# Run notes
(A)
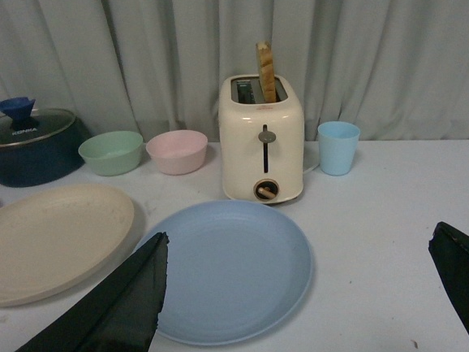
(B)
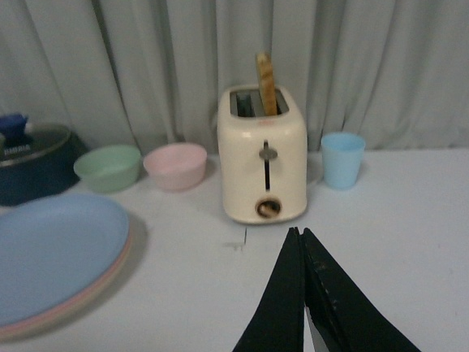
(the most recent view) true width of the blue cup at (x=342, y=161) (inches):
2.6
